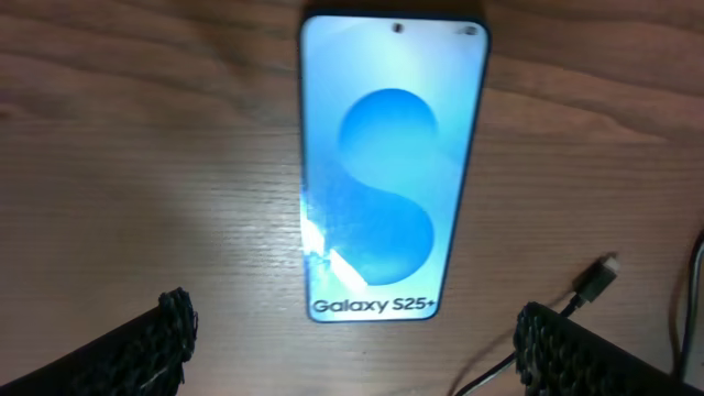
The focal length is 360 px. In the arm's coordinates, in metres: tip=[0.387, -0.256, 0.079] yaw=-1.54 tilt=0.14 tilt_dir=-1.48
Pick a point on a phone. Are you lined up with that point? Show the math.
Phone: at (392, 65)
Spot straight below the gripper: (329, 199)
Offset right in the image: about 0.025 m
Offset up in the image: about 0.058 m
Image right, in the arm's axes = (cos(yaw), sin(yaw)) = (cos(-1.54), sin(-1.54)) = (0.031, -1.000)
Image up, in the arm's axes = (-sin(yaw), cos(yaw)) = (1.000, 0.031)
Move = offset right * image right + offset up * image up = 0.025 * (0.031, -1.000) + 0.058 * (1.000, 0.031) = (0.059, -0.023) m
New position = tip + move = (0.387, -0.256) + (0.059, -0.023) = (0.446, -0.279) m
Length of the move = sqrt(0.059^2 + (-0.023)^2) = 0.063 m
Lined up (within 0.02 m)? 0.063 >= 0.02, so no
